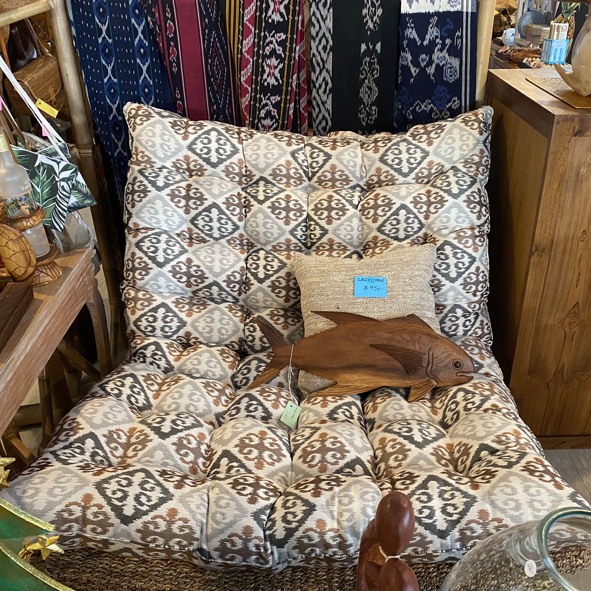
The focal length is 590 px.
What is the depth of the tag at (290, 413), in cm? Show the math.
Opposite edges: (297, 403), (286, 425)
Real size ~ 6.9 cm
Size in the image = sqrt((297 - 286)**2 + (425 - 403)**2) = 25 px
Depth = focal length * real size / size in the image = 590 * 6.9 / 25 = 162.8 cm
